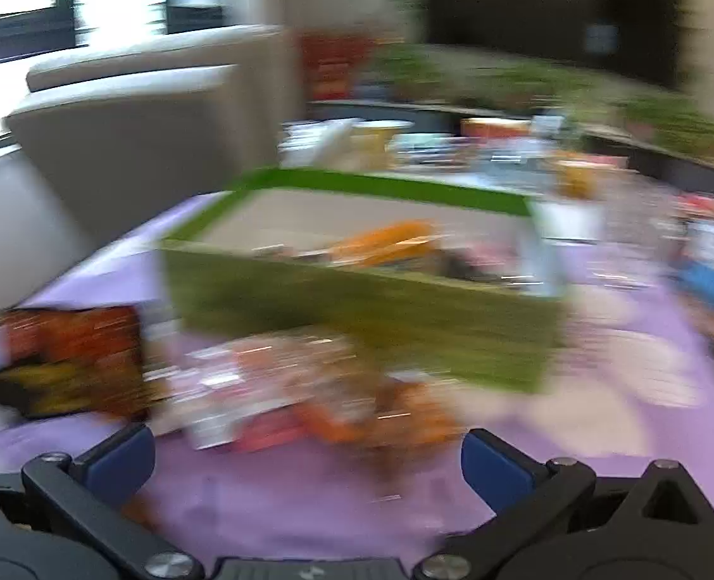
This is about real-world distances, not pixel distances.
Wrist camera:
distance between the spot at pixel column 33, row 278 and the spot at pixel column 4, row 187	31.4 cm
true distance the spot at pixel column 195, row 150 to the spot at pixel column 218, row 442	61.5 cm
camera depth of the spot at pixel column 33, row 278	121.1 cm
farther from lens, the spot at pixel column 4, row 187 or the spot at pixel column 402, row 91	The spot at pixel column 402, row 91
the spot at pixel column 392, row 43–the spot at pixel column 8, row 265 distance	219.5 cm
